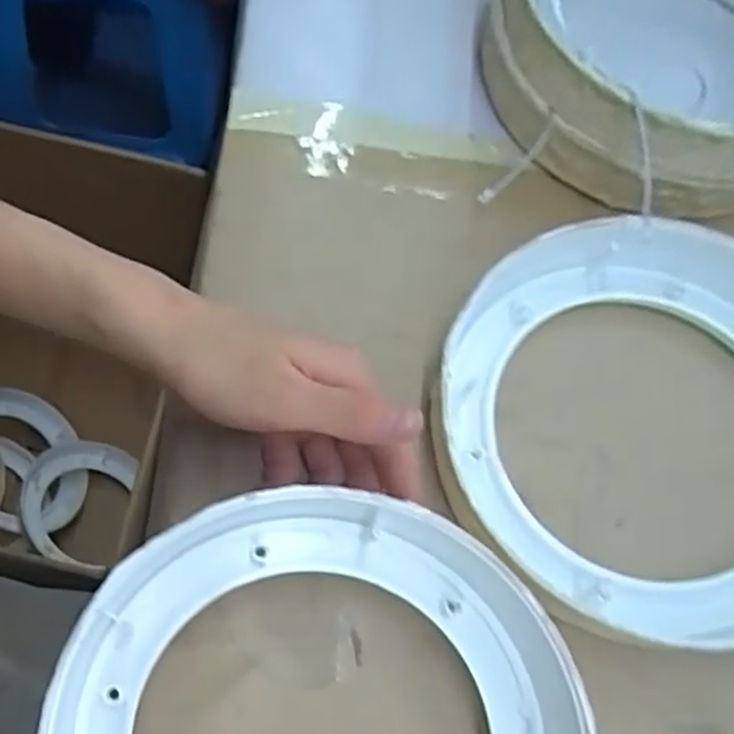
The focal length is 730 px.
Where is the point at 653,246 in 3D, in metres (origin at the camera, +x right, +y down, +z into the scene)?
(0.145, -0.056, 0.436)

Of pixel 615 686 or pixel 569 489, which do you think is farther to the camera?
pixel 569 489

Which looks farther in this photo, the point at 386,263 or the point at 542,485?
the point at 386,263

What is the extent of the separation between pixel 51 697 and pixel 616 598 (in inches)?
10.04

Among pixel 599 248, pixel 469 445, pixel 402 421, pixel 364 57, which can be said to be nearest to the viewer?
pixel 402 421

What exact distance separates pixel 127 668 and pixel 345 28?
42.7cm

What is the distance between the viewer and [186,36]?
100.8cm

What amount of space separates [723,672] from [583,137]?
0.281 m

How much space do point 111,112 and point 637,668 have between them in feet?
5.226

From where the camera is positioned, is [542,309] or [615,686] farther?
[542,309]

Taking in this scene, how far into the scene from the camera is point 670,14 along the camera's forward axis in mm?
558

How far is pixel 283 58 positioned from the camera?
1.696ft

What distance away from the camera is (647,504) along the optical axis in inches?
15.32

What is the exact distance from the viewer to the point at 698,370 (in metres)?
0.431

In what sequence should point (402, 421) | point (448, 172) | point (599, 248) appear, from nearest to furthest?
point (402, 421) → point (599, 248) → point (448, 172)

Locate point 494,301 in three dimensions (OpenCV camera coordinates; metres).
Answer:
(0.061, -0.028, 0.401)

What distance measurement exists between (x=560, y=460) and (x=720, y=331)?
11.2 cm

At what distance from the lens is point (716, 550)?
37.7 cm

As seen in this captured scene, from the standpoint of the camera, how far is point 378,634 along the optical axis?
1.075ft

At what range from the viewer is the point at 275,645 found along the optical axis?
1.038 feet

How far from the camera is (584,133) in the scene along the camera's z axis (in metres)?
0.440

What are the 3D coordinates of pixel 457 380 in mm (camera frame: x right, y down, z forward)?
(41, 11, 371)
